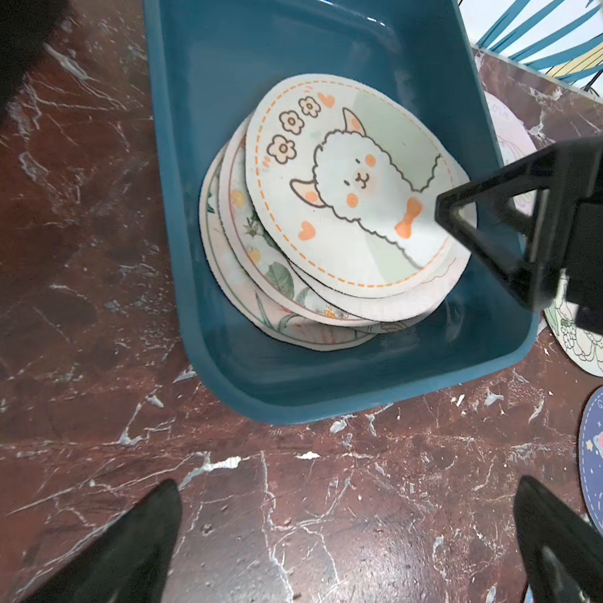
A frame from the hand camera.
Aligning the fingers with the alpaca coaster @ (353, 170), as seen in the wrist camera, takes a vertical move of 5 centimetres up.
The camera depth at the alpaca coaster @ (353, 170) is 26 centimetres.
